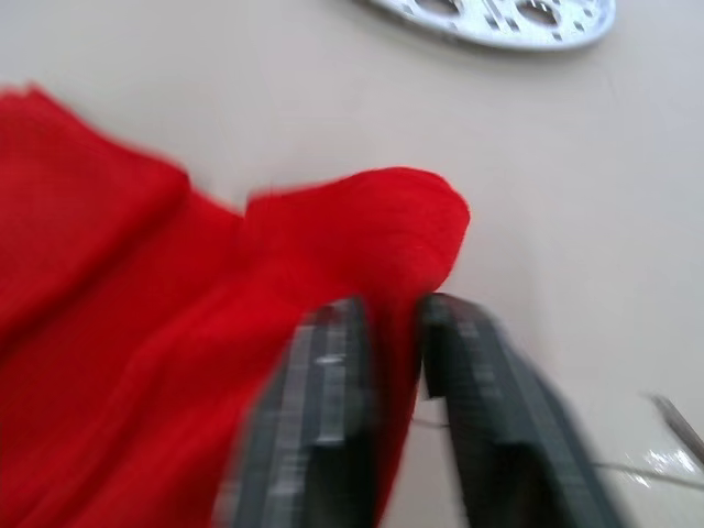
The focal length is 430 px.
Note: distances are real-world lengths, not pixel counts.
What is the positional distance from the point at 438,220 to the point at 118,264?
0.096m

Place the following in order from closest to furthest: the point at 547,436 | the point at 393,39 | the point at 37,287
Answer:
the point at 547,436
the point at 37,287
the point at 393,39

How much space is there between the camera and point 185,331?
11.6cm

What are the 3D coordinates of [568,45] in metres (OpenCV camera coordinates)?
(0.115, -0.114, 0.223)

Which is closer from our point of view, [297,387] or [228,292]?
[297,387]

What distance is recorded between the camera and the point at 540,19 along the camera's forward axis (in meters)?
0.233

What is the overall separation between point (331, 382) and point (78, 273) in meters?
0.096

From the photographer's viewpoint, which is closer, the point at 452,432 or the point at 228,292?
the point at 452,432

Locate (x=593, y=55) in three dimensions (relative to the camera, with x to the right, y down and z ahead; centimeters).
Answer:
(13.4, -11.4, 23.4)

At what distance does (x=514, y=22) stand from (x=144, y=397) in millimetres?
242

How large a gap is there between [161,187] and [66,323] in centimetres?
4.8

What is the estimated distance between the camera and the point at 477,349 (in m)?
0.070

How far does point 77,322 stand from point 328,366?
0.294 feet

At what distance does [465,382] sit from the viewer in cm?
6.9

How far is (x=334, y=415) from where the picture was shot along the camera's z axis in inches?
2.41

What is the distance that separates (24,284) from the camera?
11.8 centimetres

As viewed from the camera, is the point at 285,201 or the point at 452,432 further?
the point at 285,201

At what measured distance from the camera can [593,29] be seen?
234 millimetres

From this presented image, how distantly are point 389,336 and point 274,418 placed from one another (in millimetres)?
35

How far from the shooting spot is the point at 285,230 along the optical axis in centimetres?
13.3

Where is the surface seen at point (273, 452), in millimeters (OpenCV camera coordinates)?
(-10, 25, 57)

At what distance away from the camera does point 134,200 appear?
0.134 m

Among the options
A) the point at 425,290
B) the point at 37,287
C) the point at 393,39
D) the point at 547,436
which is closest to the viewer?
the point at 547,436
